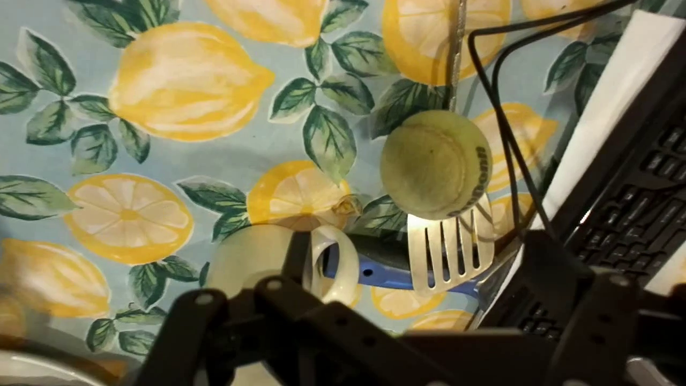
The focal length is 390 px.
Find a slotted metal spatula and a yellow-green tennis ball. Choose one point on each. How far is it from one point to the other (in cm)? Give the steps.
Slotted metal spatula: at (450, 254), depth ≈ 29.1 cm
Yellow-green tennis ball: at (436, 165), depth ≈ 20.7 cm
Offset across the image ≈ 6.7 cm
Depth offset = 29.1 − 20.7 = 8.4 cm
Total distance = √(offset across the image² + depth offset²) = √(6.7² + 8.4²) = 10.7 cm
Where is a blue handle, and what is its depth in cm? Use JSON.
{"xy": [385, 274], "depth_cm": 28.5}
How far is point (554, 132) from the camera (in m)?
0.280
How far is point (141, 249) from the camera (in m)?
0.279
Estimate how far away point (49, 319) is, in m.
0.297
